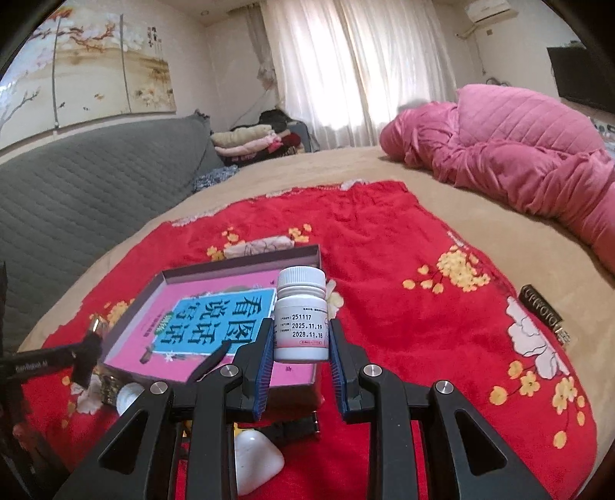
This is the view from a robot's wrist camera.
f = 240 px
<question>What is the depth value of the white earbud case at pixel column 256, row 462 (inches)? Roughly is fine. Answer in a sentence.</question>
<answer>Seen from the camera, the white earbud case at pixel column 256, row 462 lies at a depth of 5 inches.</answer>
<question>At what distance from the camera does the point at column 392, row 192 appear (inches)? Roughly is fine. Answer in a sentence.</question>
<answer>In camera coordinates, the point at column 392, row 192 has a depth of 22 inches.</answer>
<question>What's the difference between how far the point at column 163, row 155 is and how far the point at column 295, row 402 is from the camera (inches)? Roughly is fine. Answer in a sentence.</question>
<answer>With the point at column 295, row 402 set to zero depth, the point at column 163, row 155 sits at 37 inches.</answer>
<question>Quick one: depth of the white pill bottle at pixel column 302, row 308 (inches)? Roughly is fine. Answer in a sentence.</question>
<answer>The image puts the white pill bottle at pixel column 302, row 308 at a depth of 4 inches.</answer>
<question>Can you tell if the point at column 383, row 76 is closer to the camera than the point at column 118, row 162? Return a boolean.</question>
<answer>False</answer>
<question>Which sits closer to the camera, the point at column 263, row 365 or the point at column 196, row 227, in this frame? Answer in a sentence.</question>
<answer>Comparing the point at column 263, row 365 with the point at column 196, row 227, the nearer to the camera is the point at column 263, row 365.</answer>
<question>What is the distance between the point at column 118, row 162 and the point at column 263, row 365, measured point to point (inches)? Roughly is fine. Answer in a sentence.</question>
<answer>distance from the point at column 118, row 162 to the point at column 263, row 365 is roughly 48 inches</answer>
